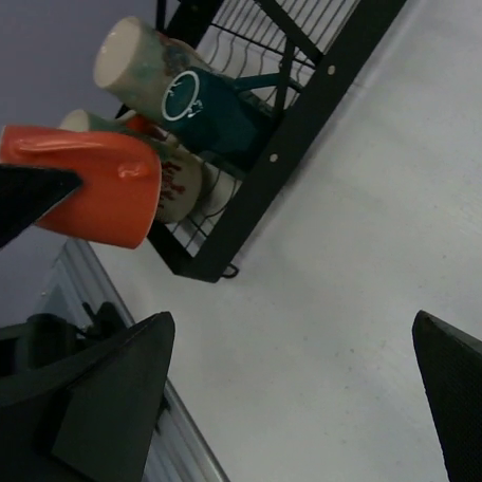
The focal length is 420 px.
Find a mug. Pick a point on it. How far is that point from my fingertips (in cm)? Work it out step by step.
Where the fingertips would meet: pixel (290, 310), depth ≈ 14.9 cm
Mug: pixel (140, 60), depth ≈ 37.2 cm
Forward = object depth − fingertip depth = 37.2 − 14.9 = 22.3 cm
Right of the fingertips ≈ -13.8 cm
Down from the fingertips ≈ -19.8 cm
Distance = √(forward² + right² + down²) = √(22.3² + (-13.8)² + (-19.8)²) = 32.9 cm
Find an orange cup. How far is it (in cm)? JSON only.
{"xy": [113, 208], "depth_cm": 29.8}
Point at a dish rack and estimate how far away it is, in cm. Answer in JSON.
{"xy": [228, 211], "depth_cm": 39.7}
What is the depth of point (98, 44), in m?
0.575
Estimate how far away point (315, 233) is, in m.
0.413
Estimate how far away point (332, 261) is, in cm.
39.5
